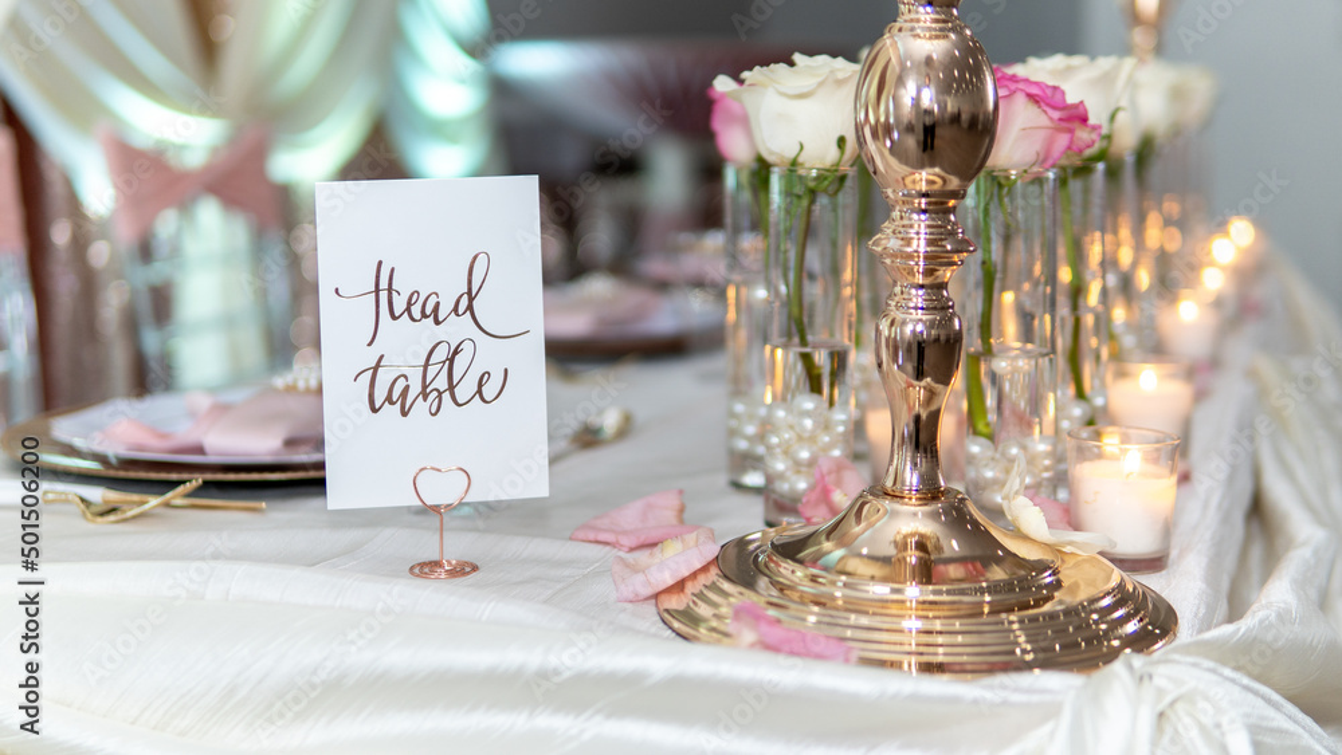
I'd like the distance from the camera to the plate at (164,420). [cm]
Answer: 118.9
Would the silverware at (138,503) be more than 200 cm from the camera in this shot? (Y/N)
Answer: N
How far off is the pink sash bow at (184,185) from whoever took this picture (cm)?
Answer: 237.2
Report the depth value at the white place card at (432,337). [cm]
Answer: 93.5
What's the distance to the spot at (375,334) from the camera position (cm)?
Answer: 93.1
